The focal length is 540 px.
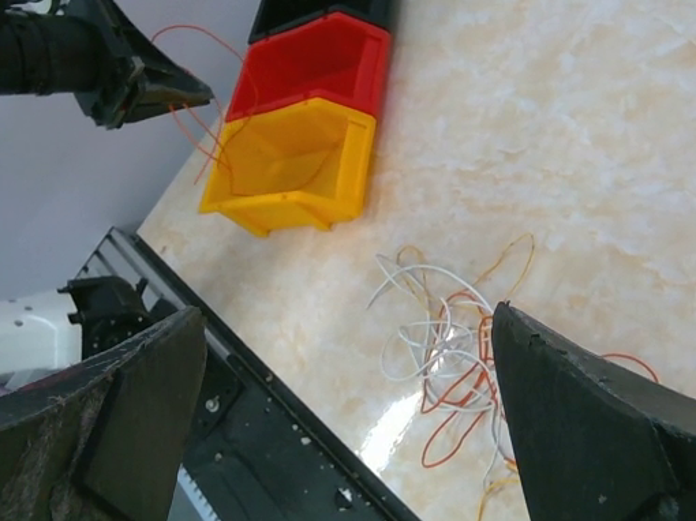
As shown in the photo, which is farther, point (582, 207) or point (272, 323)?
point (272, 323)

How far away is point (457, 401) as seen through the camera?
437 millimetres

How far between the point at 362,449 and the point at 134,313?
0.825ft

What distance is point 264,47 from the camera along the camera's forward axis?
65.6 centimetres

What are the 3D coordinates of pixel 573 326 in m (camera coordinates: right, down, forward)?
(0.175, 0.051, 0.409)

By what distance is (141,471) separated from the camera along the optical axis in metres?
0.10

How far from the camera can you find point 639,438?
0.07m

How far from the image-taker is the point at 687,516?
0.06 m

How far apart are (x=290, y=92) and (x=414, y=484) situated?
50.3cm

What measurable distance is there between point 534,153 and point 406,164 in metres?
0.14

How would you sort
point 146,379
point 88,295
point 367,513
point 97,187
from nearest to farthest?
point 146,379 → point 367,513 → point 88,295 → point 97,187

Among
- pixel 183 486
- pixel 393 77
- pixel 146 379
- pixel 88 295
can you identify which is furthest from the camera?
pixel 393 77

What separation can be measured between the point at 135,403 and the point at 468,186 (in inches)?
17.66

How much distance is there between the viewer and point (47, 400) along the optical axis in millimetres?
83

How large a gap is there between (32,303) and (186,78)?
24.3 centimetres

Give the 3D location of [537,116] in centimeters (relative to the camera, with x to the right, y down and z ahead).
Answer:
(18.0, -13.7, 49.9)

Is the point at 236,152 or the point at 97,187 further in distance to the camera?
the point at 97,187

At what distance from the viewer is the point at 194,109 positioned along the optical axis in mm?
821

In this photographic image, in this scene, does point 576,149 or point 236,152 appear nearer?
point 576,149

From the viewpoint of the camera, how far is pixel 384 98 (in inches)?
24.36

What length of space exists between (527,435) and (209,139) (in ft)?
2.45

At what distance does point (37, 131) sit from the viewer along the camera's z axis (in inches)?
27.60

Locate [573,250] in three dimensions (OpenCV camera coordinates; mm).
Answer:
(185, -9, 432)
